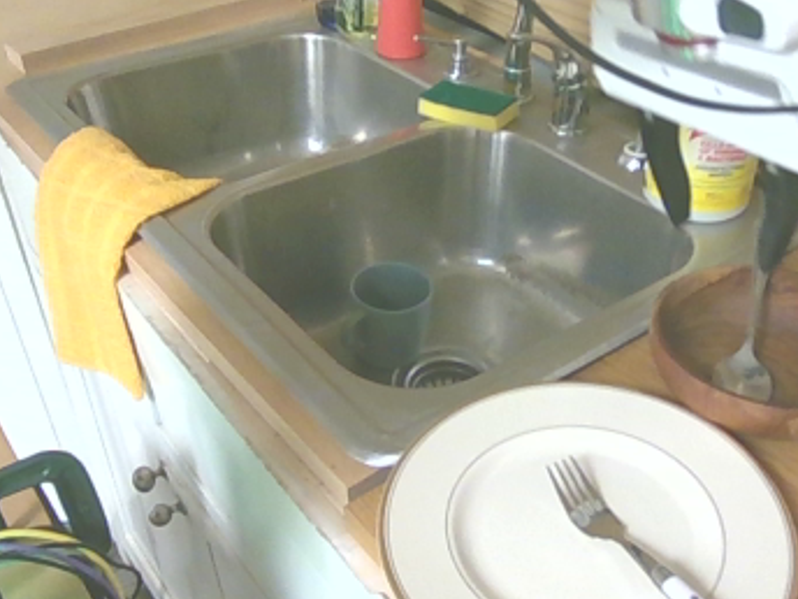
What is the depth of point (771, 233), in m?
0.570
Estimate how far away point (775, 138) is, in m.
0.514
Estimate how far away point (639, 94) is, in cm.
60.4
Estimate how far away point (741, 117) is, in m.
0.531
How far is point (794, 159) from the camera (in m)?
0.510
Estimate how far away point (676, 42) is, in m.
0.527
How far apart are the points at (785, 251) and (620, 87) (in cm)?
15.4
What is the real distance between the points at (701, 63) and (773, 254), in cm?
13.0
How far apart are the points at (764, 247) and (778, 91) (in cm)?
11.8
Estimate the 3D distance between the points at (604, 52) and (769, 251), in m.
0.172
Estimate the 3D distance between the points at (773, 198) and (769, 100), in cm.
7.0
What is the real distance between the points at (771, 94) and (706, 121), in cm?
5.8
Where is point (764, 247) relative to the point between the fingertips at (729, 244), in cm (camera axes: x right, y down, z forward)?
0.7, 0.5, -5.0
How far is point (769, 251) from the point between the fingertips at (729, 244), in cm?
5.3
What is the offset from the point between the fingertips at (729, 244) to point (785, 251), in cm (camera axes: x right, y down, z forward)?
2.1, 0.7, -4.9
